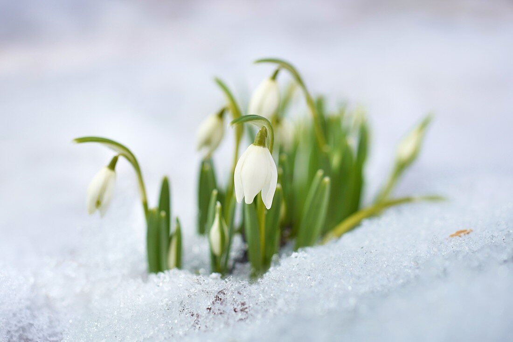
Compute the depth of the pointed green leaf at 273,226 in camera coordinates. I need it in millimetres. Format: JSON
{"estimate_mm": 251}
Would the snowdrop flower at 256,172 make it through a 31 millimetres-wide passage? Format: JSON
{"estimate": true}
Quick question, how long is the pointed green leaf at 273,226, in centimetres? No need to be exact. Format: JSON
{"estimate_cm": 3}
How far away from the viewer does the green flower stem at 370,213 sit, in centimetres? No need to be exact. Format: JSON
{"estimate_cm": 27}
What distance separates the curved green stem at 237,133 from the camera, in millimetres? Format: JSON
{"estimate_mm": 257}
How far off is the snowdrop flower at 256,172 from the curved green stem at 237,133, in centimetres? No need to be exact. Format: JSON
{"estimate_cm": 6}
